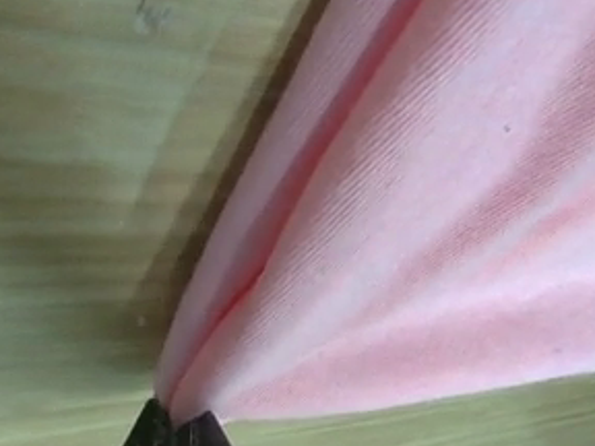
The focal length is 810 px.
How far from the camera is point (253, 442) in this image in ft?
0.67

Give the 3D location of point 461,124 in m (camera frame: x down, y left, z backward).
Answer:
(-0.013, -0.021, -0.112)

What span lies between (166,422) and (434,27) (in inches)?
2.82

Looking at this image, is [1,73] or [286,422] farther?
[286,422]

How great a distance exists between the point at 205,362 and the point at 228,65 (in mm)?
56

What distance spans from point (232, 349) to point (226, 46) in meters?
0.06

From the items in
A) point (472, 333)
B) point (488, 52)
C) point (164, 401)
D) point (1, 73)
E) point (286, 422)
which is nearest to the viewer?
point (1, 73)

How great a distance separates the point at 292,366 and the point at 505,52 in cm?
6.4

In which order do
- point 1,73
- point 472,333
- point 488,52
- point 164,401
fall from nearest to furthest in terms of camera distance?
point 1,73 → point 488,52 → point 164,401 → point 472,333

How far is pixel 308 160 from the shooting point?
0.11 meters

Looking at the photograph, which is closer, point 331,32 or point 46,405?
point 331,32

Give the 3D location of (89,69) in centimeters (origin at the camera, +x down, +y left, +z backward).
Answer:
(-1.6, 2.1, -8.4)

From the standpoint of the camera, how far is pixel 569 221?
0.491 ft

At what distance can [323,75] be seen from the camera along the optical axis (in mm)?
99

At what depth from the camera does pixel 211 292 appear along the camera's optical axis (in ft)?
0.40

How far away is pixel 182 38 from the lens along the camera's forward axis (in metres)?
0.09

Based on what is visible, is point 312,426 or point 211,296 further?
point 312,426

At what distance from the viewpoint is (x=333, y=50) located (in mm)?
97

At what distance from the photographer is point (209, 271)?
0.396ft

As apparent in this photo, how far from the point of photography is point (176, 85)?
9.1 centimetres

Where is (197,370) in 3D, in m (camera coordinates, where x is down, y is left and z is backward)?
(0.024, 0.017, -0.132)

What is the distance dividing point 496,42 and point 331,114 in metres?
0.02
